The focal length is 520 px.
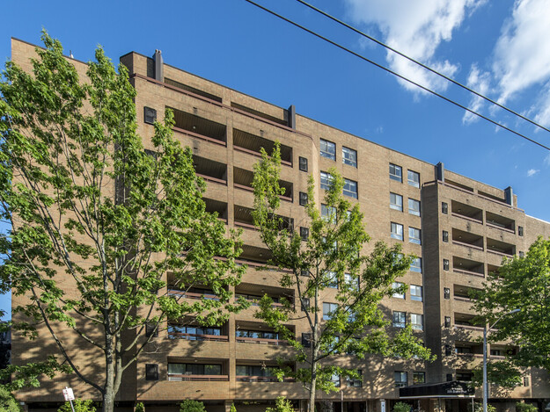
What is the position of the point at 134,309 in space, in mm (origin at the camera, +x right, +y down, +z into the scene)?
(-8038, 5960, 30216)

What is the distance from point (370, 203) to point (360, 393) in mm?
16228

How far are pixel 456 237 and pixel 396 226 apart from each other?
31.3 ft

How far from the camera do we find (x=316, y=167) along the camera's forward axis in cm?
4351

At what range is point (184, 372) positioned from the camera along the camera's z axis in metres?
35.0

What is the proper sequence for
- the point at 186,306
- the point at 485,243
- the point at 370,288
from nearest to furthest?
1. the point at 186,306
2. the point at 370,288
3. the point at 485,243

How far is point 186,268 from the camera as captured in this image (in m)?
27.1

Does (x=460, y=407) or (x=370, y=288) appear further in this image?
(x=460, y=407)

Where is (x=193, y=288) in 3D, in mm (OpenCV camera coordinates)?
(-5606, 5706, 36133)

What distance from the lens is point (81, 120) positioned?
22.8m

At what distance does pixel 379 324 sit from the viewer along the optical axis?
2964cm

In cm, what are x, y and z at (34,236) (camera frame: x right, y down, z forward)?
(-919, 120, 2054)

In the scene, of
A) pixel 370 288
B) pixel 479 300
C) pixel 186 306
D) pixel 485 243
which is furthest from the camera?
pixel 485 243

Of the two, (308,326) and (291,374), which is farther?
(308,326)

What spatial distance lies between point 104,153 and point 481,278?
41.7 metres

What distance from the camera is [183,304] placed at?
75.7 ft

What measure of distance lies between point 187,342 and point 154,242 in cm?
1287

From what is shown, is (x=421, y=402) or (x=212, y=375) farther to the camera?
(x=421, y=402)

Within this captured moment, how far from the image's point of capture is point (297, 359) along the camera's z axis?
3053 cm

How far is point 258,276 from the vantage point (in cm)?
3660

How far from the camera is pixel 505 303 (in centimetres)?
4238

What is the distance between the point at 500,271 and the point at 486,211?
1285 cm

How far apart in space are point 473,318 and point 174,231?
35.8 m
